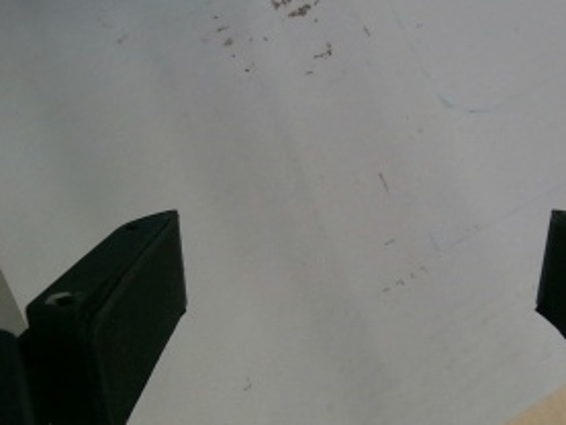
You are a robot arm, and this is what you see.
1. Depth to the surface at [266, 58], please. A rough figure will do.
That's 0.30 m.
2. Depth to the surface at [240, 41], please. A rough figure will do.
That's 0.30 m.
3. Depth to the surface at [315, 276], please. A rough figure will do.
That's 0.28 m.
4. Depth to the surface at [315, 358], please. A rough figure will do.
That's 0.28 m.
5. Depth to the surface at [342, 332], please. A rough figure will do.
That's 0.28 m.
6. Depth to the surface at [442, 21], please. A rough figure will do.
That's 0.30 m.
7. Estimate the real-world distance between the surface at [240, 41] and the surface at [315, 358]. A rough figure will do.
My estimate is 0.21 m.
8. What's the length of the vector from the surface at [45, 338] to the surface at [315, 276]? A rough figure will do.
I get 0.23 m.
